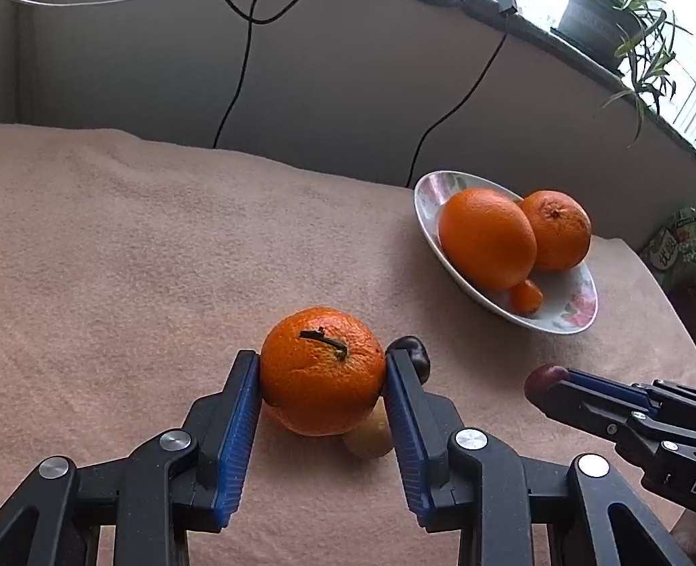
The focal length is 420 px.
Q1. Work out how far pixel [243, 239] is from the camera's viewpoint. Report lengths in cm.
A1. From the viewpoint of this photo, pixel [243, 239] is 24.8 cm away.

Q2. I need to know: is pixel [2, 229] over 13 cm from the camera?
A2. yes

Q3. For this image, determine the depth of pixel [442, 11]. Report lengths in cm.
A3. Looking through the camera, pixel [442, 11] is about 37.2 cm away.

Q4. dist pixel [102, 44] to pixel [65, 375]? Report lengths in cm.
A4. A straight line from pixel [102, 44] to pixel [65, 375] would be 36.1 cm long.

